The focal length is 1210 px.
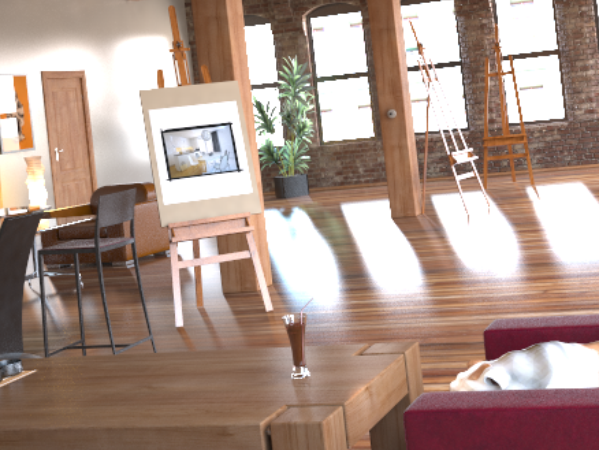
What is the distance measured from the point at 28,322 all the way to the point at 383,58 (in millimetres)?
5598

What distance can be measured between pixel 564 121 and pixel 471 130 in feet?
4.53

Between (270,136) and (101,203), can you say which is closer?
(101,203)

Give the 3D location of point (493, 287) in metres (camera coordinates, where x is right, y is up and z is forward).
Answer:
(1.29, -0.41, 8.08)

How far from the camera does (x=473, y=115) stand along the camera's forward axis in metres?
17.8

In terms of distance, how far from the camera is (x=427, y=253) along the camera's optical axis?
10129 millimetres

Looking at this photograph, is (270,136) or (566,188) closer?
(566,188)

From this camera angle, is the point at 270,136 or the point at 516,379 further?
the point at 270,136

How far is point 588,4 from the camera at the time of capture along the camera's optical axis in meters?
17.0

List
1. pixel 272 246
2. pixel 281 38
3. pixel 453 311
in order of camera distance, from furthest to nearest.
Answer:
pixel 281 38 → pixel 272 246 → pixel 453 311

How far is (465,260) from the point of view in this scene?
9.48 m

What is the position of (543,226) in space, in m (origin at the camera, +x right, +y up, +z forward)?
(2.23, -0.01, 11.04)

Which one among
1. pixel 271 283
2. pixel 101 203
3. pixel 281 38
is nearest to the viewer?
pixel 101 203

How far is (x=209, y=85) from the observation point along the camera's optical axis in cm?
839

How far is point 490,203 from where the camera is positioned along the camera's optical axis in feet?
45.1

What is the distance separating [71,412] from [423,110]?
15.0m

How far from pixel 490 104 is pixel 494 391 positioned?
14956mm

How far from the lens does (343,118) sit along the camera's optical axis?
61.2ft

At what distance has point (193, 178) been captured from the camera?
8.23 meters

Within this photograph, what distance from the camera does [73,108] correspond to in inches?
630

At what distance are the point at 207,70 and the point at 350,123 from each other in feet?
33.8

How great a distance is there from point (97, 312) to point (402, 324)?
2799mm

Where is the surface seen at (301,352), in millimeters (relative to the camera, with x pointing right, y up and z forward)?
(8, -369, 3626)
